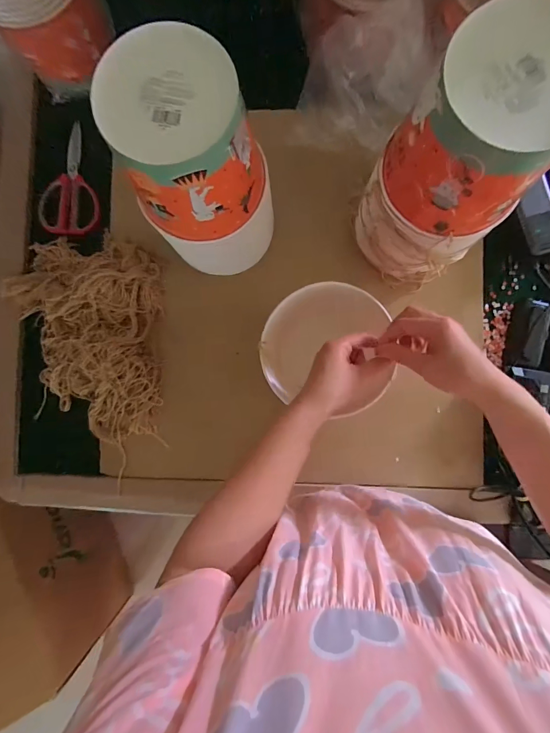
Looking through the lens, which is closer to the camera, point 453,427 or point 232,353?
point 453,427

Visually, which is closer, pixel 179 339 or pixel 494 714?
pixel 494 714

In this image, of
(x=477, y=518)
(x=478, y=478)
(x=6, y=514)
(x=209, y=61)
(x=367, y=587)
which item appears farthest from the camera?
(x=6, y=514)

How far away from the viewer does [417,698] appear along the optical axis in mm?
196

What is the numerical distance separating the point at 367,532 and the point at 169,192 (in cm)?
37.8

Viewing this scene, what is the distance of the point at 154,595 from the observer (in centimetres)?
29.9

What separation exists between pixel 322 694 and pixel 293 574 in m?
0.084

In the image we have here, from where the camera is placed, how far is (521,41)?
11.56 inches

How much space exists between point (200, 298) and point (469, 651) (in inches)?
20.60

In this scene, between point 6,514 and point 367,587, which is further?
point 6,514

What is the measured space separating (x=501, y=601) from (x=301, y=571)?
0.140 metres

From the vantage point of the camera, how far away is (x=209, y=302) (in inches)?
23.44

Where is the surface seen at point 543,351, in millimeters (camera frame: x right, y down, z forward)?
(407, -23, 546)

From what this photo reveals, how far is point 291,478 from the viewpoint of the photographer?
0.373 metres

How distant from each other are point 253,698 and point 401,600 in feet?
0.402

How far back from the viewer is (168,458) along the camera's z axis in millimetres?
574

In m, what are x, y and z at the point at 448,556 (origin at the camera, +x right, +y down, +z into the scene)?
(0.147, 0.161, 0.304)

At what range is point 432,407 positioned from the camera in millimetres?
559

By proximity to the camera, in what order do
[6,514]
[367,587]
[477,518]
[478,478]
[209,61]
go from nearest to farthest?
[367,587] → [209,61] → [478,478] → [477,518] → [6,514]

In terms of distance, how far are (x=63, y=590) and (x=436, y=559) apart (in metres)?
1.209

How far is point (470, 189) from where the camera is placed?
0.334 meters

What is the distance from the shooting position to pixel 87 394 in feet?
1.768

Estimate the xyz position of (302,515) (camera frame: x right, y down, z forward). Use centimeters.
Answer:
(3.1, 17.1, 41.3)
